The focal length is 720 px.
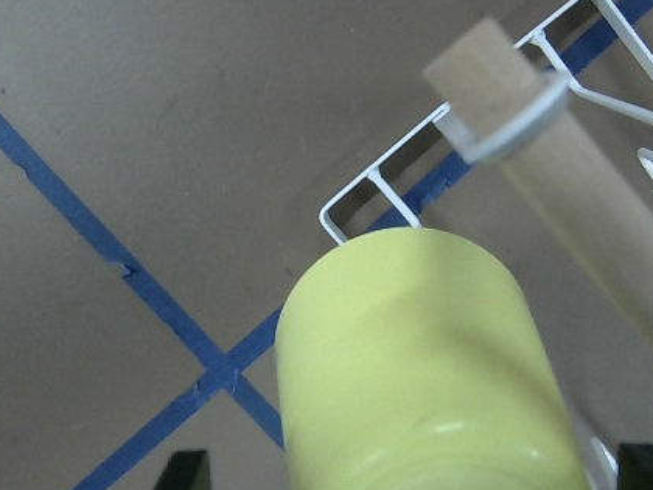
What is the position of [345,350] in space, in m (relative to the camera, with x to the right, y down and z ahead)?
(0.004, 0.024, 0.166)

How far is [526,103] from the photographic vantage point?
0.334 feet

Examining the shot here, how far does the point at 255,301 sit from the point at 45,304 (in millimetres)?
88

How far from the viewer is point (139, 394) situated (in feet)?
1.010

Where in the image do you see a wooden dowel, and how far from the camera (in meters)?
(600, 192), 0.105 meters

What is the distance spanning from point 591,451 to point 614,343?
4.5cm

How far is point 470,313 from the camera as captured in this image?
0.170 m

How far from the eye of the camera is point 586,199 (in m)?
0.105

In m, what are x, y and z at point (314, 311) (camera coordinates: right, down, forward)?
(-0.003, 0.018, 0.192)

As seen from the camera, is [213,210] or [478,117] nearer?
[478,117]

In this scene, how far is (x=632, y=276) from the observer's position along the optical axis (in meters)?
0.106

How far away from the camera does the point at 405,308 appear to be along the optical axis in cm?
17.0

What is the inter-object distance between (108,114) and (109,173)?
0.023m

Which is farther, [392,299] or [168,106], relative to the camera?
[168,106]

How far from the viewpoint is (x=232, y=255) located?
292 mm

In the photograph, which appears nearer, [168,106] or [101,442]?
[168,106]

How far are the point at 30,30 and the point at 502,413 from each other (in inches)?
9.46

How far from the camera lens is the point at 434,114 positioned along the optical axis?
10.57 inches
